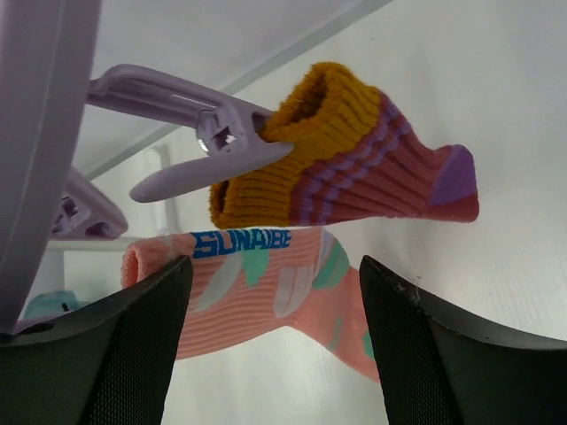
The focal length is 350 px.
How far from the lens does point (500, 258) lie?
0.330m

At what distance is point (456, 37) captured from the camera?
372 millimetres

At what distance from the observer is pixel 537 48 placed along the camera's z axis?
33.0cm

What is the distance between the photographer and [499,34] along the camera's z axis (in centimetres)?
34.9

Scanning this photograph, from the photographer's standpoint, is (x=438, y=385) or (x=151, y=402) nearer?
(x=438, y=385)

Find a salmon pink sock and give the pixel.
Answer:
(266, 283)

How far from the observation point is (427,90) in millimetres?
385

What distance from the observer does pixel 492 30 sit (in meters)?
0.353

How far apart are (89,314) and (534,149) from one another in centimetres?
38.0

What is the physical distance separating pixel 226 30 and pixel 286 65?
96 mm

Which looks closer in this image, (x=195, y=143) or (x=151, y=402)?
(x=151, y=402)

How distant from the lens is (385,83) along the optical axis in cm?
41.4

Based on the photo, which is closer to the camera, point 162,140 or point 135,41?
point 135,41

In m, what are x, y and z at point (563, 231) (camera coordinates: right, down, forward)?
(0.248, 0.014, 0.305)

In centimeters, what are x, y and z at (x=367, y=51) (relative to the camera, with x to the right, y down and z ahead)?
(10.5, -20.6, 43.3)

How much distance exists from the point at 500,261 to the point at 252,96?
40.3 cm

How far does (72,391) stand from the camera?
64 millimetres

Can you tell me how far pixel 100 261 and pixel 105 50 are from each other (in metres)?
0.457
